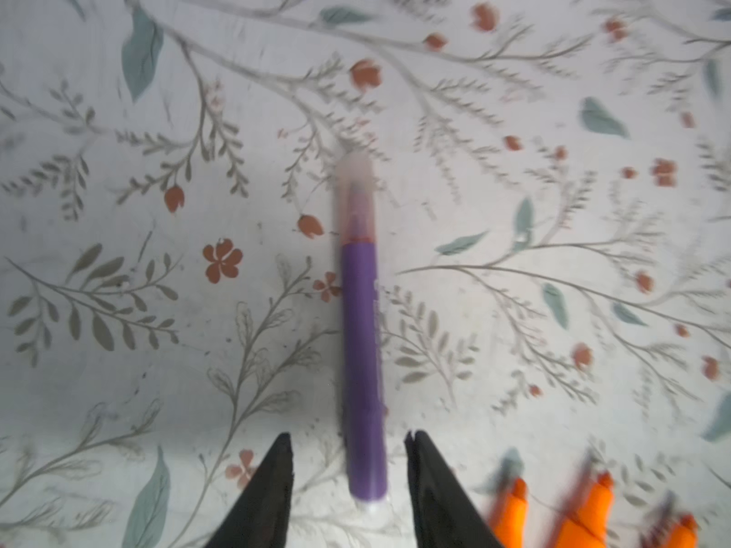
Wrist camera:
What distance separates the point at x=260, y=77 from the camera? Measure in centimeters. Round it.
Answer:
13 cm
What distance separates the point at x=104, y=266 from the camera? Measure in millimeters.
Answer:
115 mm
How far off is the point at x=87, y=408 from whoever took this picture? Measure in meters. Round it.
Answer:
0.11 m
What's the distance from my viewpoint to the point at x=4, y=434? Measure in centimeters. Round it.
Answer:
10 cm
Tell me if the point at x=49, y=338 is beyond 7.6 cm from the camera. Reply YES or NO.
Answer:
YES
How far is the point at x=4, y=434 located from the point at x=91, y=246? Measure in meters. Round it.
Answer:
0.07 m
